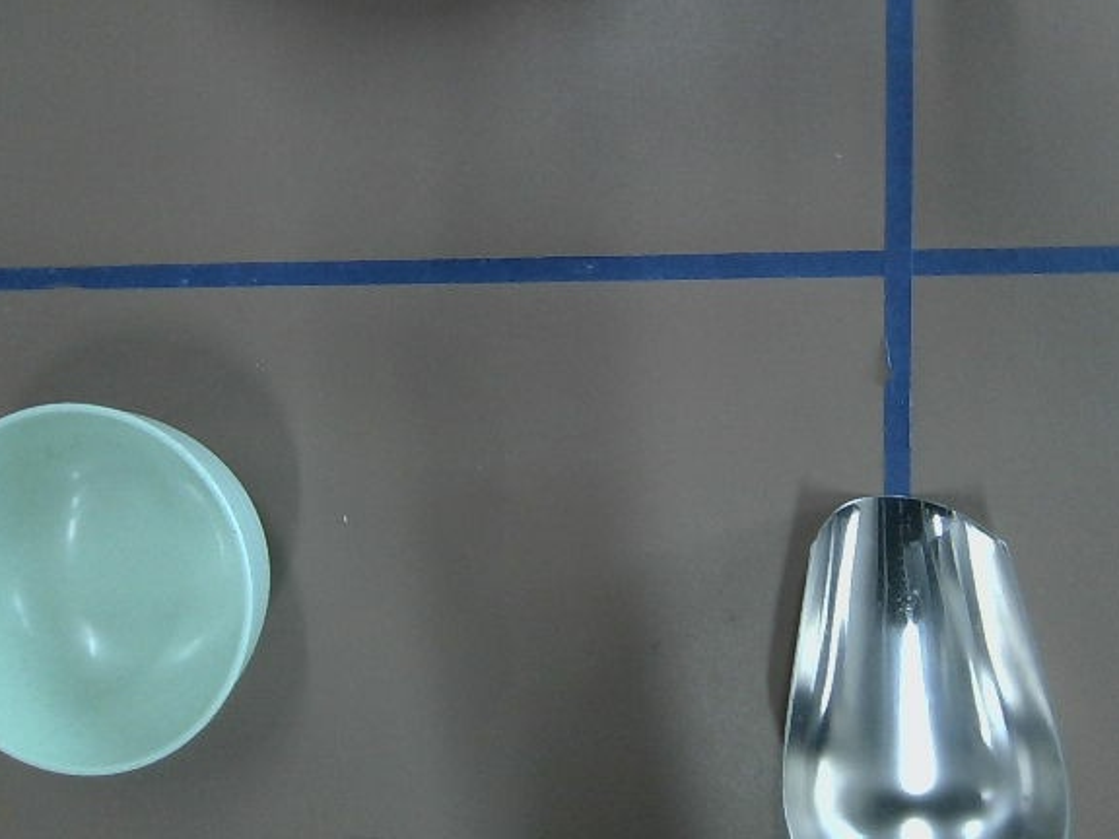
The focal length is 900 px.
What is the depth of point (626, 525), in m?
0.36
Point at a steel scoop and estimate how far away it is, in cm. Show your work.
Location: (923, 686)
Endpoints: (793, 667), (1042, 667)
Size in pixels = 1042 − 793 = 249 px
Real size ≈ 9.0 cm
Depth = focal length × real size ÷ size in pixels = 900 × 9.0 ÷ 249 = 32.5 cm
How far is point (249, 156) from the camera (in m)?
0.37
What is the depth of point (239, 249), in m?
0.37
